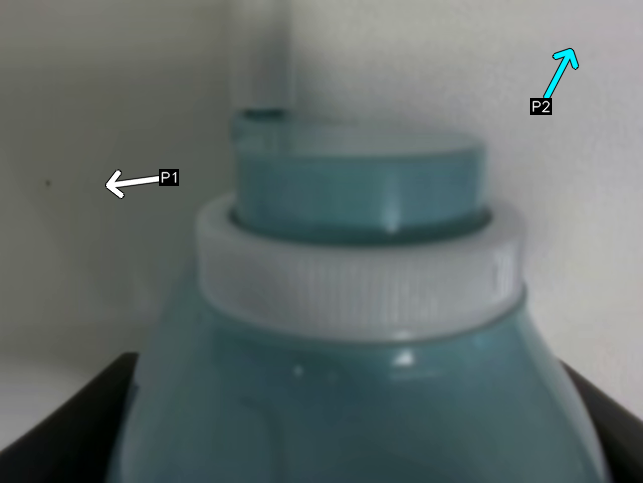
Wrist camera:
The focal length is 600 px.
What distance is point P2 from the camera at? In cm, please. 12 cm
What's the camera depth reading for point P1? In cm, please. 12 cm
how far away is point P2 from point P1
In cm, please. 9 cm
